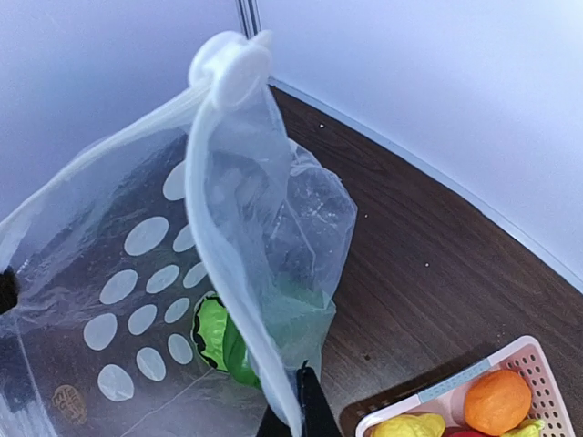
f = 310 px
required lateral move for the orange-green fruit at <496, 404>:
right
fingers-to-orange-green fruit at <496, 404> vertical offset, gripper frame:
17 centimeters down
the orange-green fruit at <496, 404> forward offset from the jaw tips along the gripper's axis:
6 centimeters
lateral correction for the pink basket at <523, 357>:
right
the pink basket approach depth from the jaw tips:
11 centimeters
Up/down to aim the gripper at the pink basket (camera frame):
down
